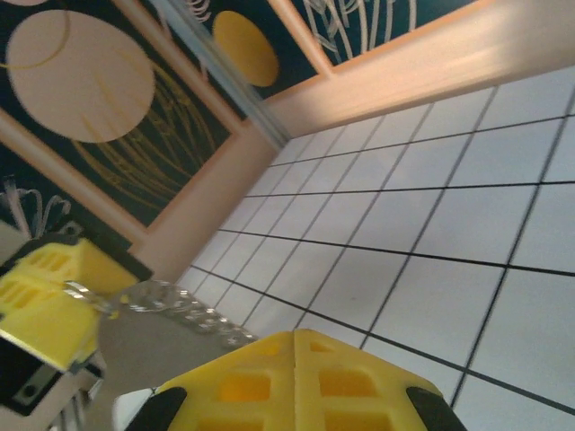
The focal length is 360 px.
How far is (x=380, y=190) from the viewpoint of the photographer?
51.0cm

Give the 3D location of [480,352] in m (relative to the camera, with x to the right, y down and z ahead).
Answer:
(0.151, 0.104, 0.276)

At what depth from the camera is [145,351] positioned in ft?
0.51

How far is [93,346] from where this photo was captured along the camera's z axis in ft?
0.51

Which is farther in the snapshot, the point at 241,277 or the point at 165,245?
the point at 165,245

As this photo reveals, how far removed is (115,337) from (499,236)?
0.33 metres

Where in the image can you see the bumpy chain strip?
(175, 308)

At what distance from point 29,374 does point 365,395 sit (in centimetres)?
20.0

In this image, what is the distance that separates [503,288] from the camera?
0.30 m

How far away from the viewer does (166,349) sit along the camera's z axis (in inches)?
6.25

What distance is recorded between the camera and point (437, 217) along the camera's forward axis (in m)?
0.40

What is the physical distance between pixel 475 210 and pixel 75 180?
695mm

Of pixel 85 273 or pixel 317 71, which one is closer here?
pixel 85 273

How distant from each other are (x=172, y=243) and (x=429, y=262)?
1.925 feet

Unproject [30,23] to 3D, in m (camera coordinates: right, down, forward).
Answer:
(-0.473, -0.360, 0.647)

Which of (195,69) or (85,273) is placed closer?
(85,273)

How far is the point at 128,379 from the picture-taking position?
0.498ft

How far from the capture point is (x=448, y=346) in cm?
29.5
